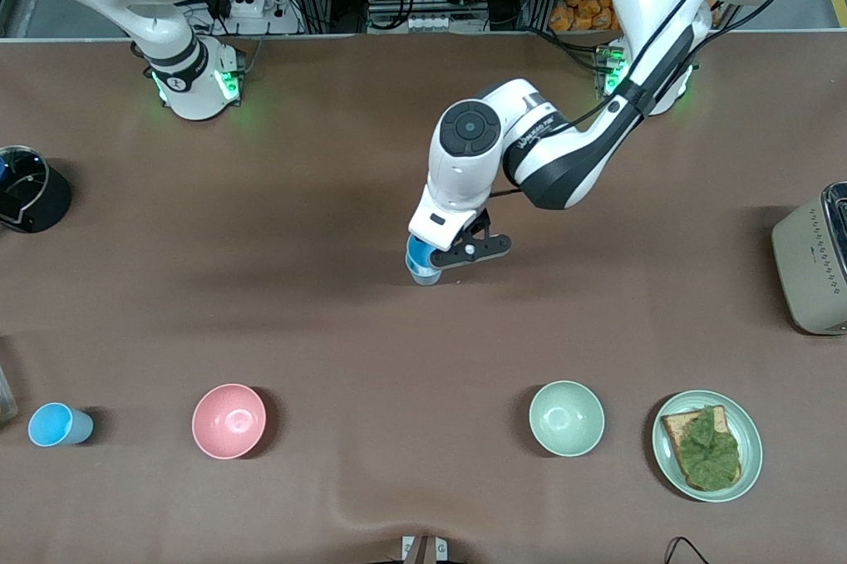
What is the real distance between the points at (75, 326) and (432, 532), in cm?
81.9
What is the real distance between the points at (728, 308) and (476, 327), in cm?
50.8
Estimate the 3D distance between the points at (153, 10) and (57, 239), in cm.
52.4
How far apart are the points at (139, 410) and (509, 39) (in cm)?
116.6
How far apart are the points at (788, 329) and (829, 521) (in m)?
0.348
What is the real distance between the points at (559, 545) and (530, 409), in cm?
23.4
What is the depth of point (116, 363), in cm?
108.6
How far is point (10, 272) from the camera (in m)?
1.155
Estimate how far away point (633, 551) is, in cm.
94.9
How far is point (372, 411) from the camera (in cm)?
104.1
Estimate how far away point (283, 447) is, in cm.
102.1
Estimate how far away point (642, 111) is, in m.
0.632
